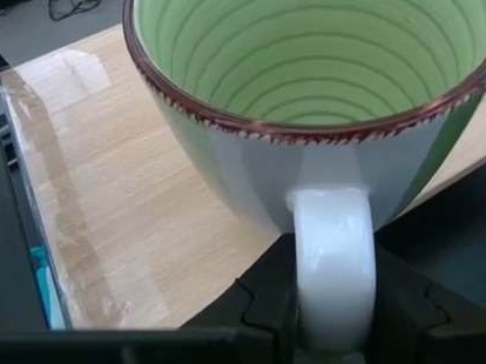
<question>If a grayscale depth render shows close things white and distant things black, which would be blacker, the handle seen at <336, 269> or the lime-green mug seen at <321, 72>?
(1) the handle (2) the lime-green mug</question>
<answer>2</answer>
<question>Cropping away the upper part of the picture bit by bit, which of the lime-green mug seen at <321, 72> or the handle seen at <336, 269> is the last to remain?
(1) the handle (2) the lime-green mug</question>
<answer>1</answer>
<question>To get the handle seen at <336, 269> out of the picture by the shortest sideways route, do I slide it right or left?
(1) right (2) left</question>
<answer>1</answer>
<question>If the gripper ignored the item closer to the image's bottom edge, which of the handle seen at <336, 269> or the lime-green mug seen at <321, 72> would it pick?
(1) the lime-green mug (2) the handle</question>
<answer>1</answer>
